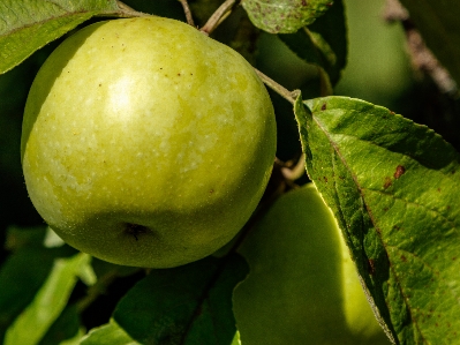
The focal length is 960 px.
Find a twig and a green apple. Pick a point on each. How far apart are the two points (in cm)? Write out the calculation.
Twig: at (278, 88), depth: about 30.2 cm
Green apple: at (145, 142), depth: about 26.6 cm
Difference across the image: about 4.4 cm
Depth difference = 30.2 - 26.6 = 3.6 cm
Distance = sqrt(difference across the image^2 + depth difference^2) = sqrt(4.4^2 + 3.6^2) = 5.7 cm
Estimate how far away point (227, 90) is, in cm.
27.5
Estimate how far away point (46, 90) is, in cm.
28.0
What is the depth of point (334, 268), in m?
0.330
